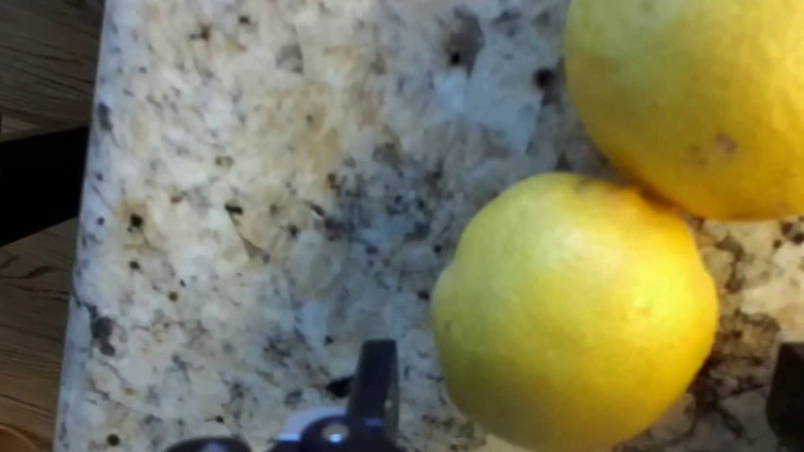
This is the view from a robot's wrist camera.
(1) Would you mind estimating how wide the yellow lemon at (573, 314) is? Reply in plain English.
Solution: The yellow lemon at (573, 314): about 56 millimetres.
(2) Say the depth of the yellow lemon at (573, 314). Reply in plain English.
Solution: The yellow lemon at (573, 314) sits about 133 millimetres away.
